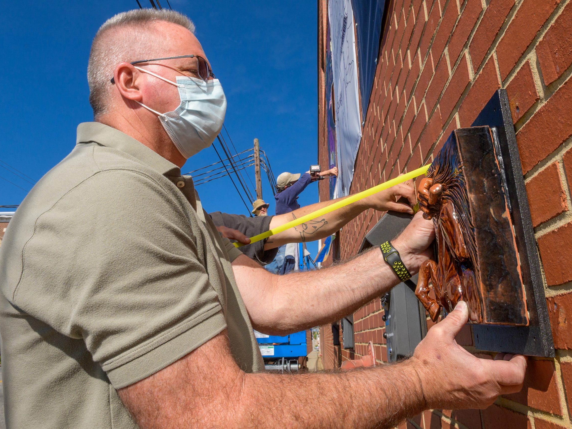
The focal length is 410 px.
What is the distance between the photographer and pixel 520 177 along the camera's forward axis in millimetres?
940

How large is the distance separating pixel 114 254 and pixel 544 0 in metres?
1.03

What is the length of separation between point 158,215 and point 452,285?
0.78 metres

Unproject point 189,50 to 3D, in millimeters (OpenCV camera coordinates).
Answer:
(-468, -793, 1989)

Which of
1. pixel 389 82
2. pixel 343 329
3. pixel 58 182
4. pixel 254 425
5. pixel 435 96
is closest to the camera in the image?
pixel 254 425

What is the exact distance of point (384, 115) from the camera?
2353 mm

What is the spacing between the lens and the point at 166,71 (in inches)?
74.0

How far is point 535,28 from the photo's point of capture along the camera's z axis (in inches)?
33.5

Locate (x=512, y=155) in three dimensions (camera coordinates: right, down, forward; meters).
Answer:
(0.53, -0.14, 0.95)

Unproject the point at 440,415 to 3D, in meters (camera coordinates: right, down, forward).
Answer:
(0.62, 0.81, 1.64)

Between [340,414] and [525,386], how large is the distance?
45 cm

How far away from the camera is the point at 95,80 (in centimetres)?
180

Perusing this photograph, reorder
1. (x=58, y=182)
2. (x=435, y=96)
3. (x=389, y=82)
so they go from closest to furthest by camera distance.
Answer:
(x=58, y=182) < (x=435, y=96) < (x=389, y=82)

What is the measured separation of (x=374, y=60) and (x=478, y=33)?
57.5 inches

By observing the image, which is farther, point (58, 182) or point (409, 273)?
point (409, 273)

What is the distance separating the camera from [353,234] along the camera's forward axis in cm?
432

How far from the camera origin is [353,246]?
13.9ft

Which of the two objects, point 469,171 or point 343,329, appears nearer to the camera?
point 469,171

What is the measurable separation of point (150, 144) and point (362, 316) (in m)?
2.85

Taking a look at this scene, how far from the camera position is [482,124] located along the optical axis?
108 cm

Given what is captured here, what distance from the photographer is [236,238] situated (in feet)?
8.39

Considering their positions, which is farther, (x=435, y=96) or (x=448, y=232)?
(x=435, y=96)

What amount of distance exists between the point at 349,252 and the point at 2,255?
13.0 feet
